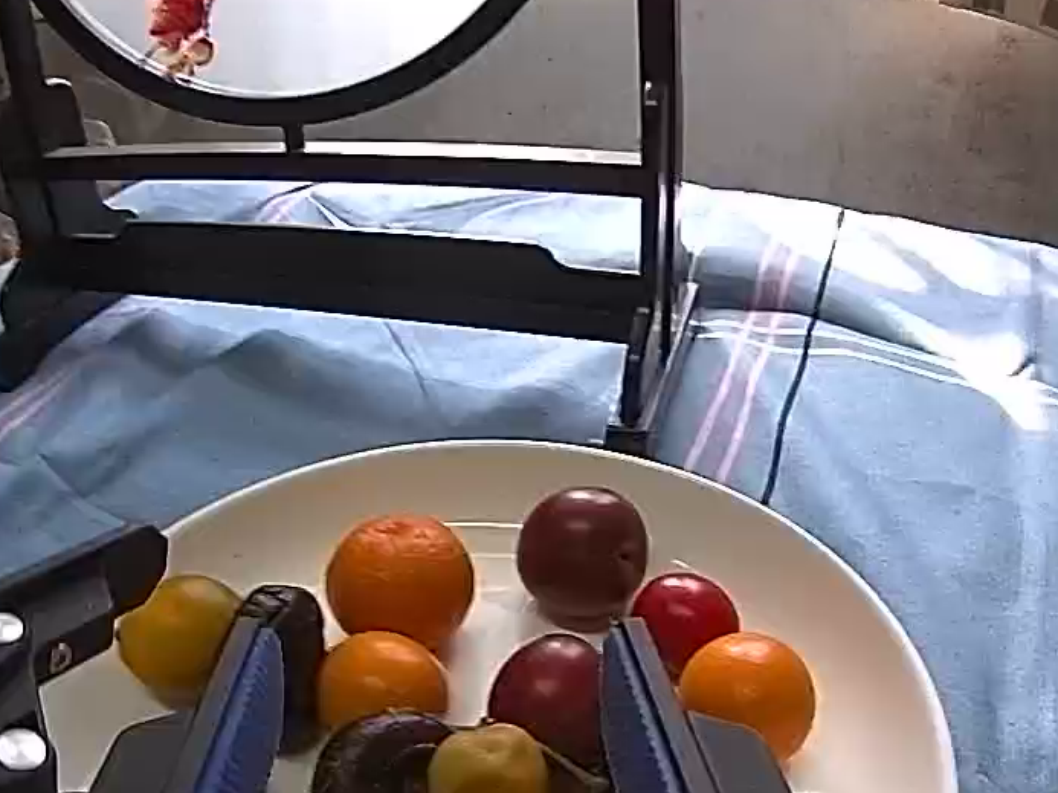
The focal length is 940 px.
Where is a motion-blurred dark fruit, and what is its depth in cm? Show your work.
Position in the image: (587, 541)
Edge pixels: (516, 559), (648, 559)
Size in the image = 648 - 516 = 132 px
Actual size ≈ 4.1 cm
Distance = focal length · actual size / size in the image = 940 · 4.1 / 132 = 29.2 cm
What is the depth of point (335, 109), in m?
0.41
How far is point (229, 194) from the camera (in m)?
0.66
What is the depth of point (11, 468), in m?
0.39
